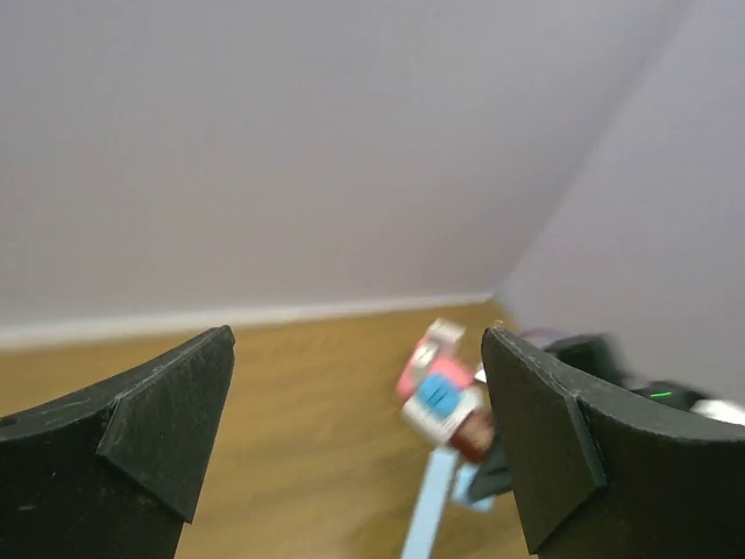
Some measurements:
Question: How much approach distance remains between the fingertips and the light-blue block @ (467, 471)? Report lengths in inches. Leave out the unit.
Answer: 3.2

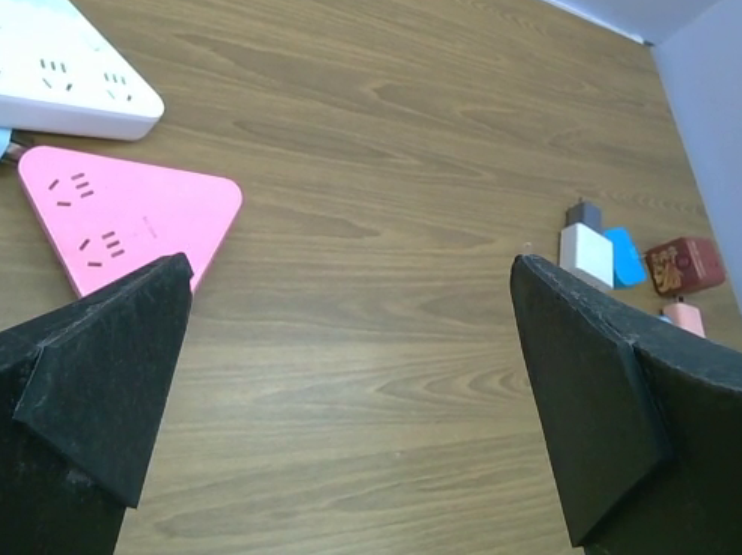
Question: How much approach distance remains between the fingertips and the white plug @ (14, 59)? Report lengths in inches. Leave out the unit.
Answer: 7.7

